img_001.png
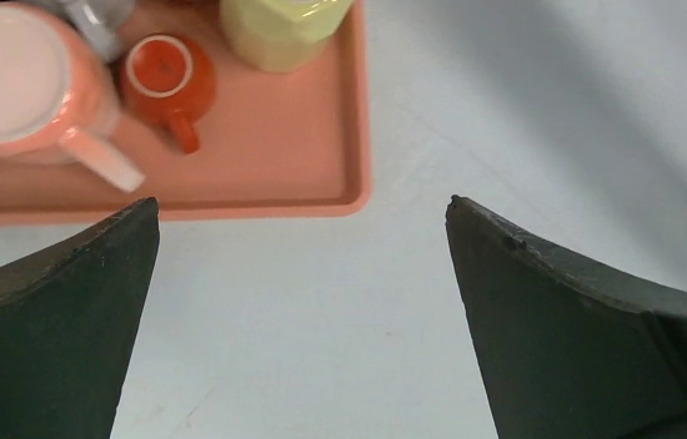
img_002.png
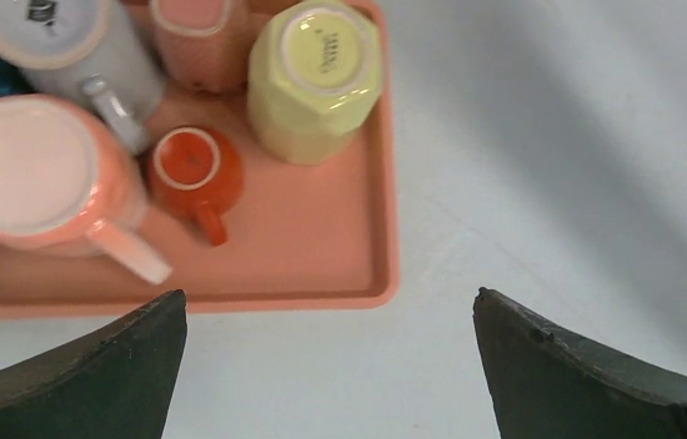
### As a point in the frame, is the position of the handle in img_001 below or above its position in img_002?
above

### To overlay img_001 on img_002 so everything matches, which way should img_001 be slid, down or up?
down

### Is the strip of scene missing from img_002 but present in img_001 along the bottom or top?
bottom

